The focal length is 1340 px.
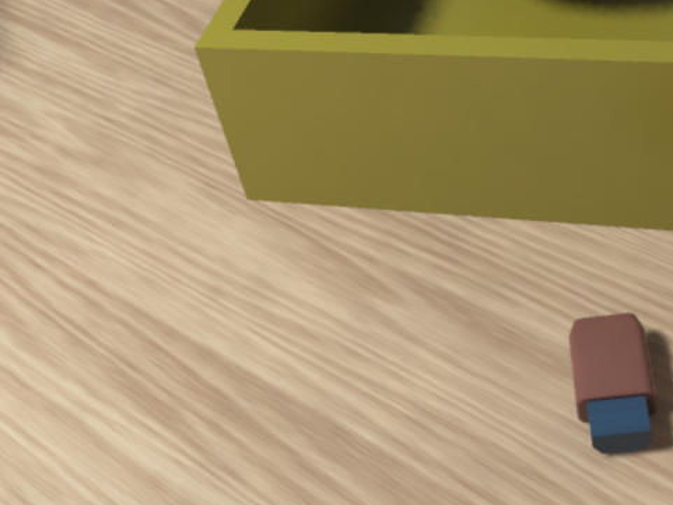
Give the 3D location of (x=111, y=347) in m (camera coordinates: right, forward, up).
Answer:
(-0.081, 0.488, -0.034)

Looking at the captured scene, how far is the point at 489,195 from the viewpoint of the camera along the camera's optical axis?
48.5 centimetres

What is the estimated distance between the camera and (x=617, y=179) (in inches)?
18.11

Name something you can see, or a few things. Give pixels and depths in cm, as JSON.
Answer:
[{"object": "plug", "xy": [613, 381], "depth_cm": 41.2}]

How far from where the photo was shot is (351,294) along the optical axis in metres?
0.48

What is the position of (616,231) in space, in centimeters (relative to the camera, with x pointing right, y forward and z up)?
(10.0, 47.5, 0.7)

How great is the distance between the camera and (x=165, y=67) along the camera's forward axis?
0.61 meters

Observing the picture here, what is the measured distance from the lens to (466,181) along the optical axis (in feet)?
1.59

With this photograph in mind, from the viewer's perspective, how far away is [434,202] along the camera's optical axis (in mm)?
497

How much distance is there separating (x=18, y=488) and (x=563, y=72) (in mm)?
226

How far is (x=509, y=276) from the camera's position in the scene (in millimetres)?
471

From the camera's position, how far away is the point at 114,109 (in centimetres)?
59.2
